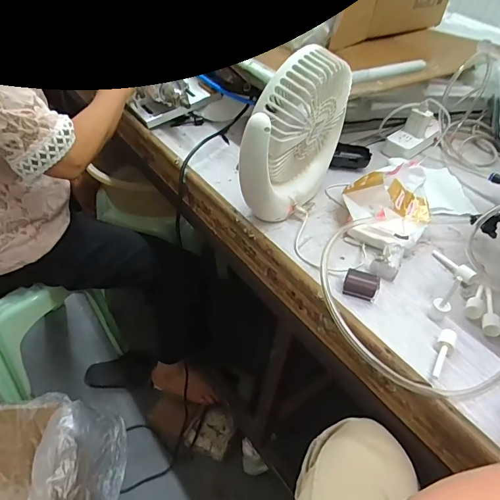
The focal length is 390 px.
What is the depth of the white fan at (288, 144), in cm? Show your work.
Edge pixels: (326, 48), (258, 218)
Physical size ≈ 24.2 cm
Apparent size = √((326 - 258)² + (218 - 48)²) = 183 px
Depth = focal length · physical size / apparent size = 390 · 24.2 / 183 = 51.6 cm
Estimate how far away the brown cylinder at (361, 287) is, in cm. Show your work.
Edge pixels: (344, 279), (378, 289)
Physical size ≈ 4.3 cm
Apparent size = √((378 - 344)² + (289 - 279)²) = 35 px
Depth = focal length · physical size / apparent size = 390 · 4.3 / 35 = 47.9 cm
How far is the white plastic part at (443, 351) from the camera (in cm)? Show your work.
Edge pixels: (450, 329), (434, 378)
Physical size ≈ 5.5 cm
Apparent size = √((450 - 434)² + (378 - 329)²) = 52 px
Depth = focal length · physical size / apparent size = 390 · 5.5 / 52 = 41.2 cm
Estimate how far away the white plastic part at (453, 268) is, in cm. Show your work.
Edge pixels: (433, 250), (474, 281)
Physical size ≈ 6.9 cm
Apparent size = √((474 - 433)² + (281 - 250)²) = 51 px
Depth = focal length · physical size / apparent size = 390 · 6.9 / 51 = 52.8 cm
